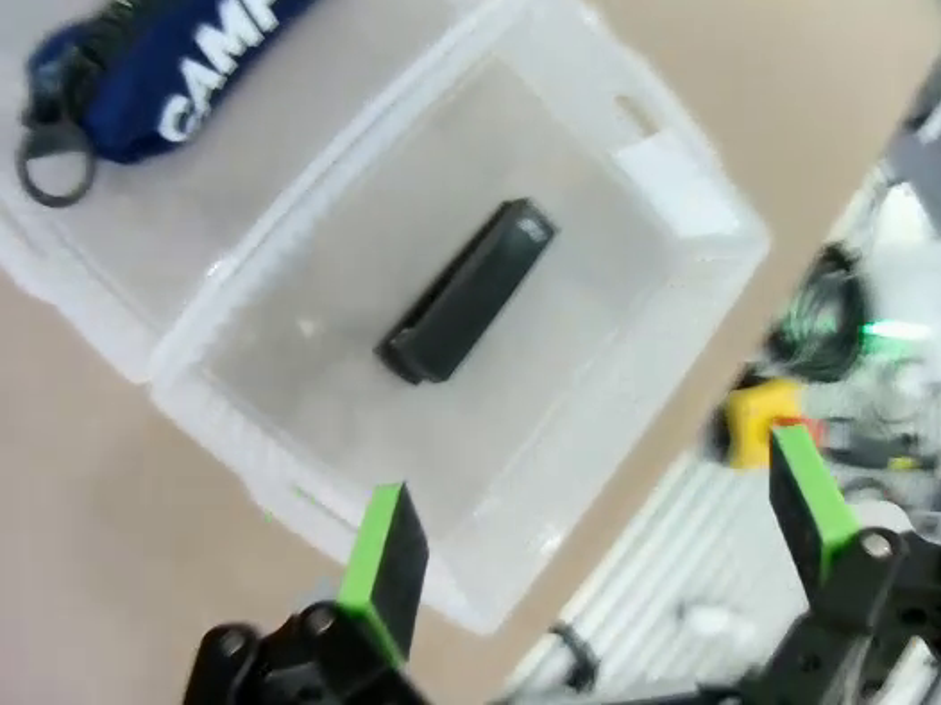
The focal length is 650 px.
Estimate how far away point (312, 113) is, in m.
0.353
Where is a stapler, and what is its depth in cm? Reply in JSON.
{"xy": [467, 296], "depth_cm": 36.3}
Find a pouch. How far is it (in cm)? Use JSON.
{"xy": [206, 16], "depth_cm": 25.4}
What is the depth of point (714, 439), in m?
0.614
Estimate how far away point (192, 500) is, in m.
0.307
